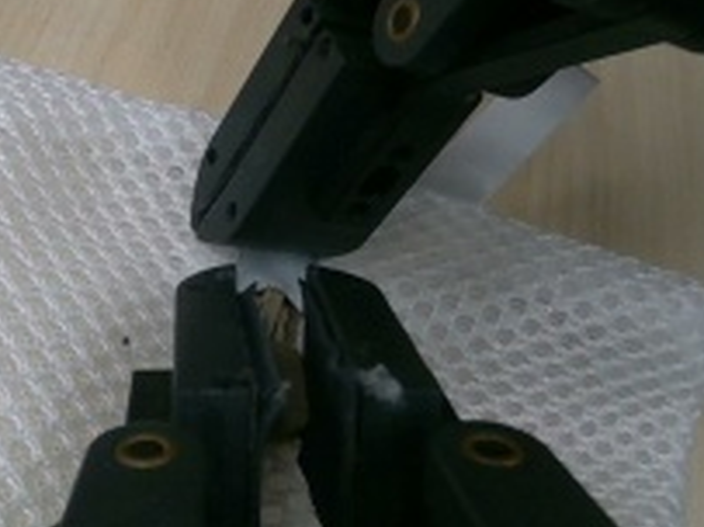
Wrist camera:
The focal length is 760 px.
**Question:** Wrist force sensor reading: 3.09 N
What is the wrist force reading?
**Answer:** The wrist force sensor reads 3.09 N.

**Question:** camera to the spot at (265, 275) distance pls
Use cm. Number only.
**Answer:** 9.8

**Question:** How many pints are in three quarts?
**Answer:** There are six pints in three quarts.

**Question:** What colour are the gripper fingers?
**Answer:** The gripper fingers are black.

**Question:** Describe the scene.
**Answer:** A dark gripper at the bottom holds a brownish object between its two fingers, with a pale, torn-looking edge at the tip. Another dark robotic part reaches in from the top right, with a pale, flat piece showing behind it. Below them is a honeycomb-patterned mesh cloth on a light wood-look surface.

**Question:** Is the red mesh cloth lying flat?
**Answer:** The mesh cloth is white, not red, and it looks mostly flat on the surface.

